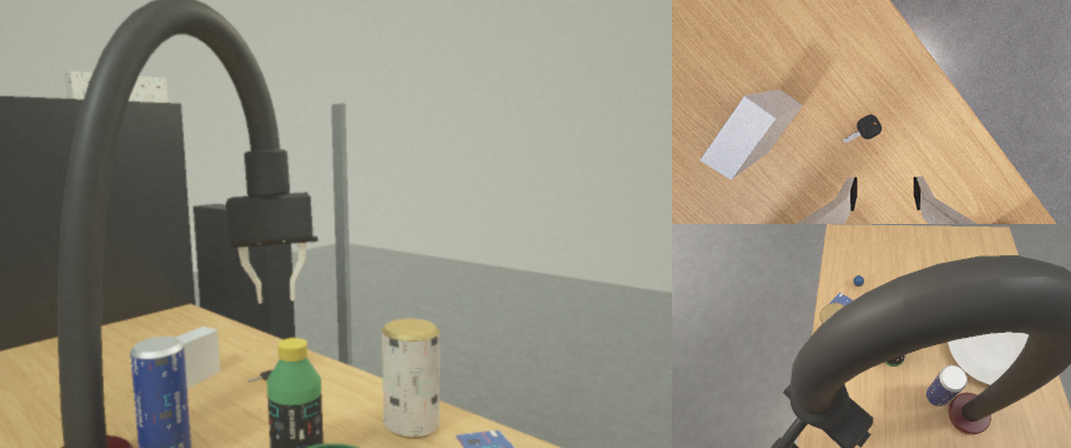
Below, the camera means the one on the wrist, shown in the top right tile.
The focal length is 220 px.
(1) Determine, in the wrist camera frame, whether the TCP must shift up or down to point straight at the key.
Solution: Up, as the camera sees it.
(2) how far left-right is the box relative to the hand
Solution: About 4.5 in to the left.
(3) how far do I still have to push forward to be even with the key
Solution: 4.4 in from the fingertips.
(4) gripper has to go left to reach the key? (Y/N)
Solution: Y
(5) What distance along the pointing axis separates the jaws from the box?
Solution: About 1.8 in along the axis.
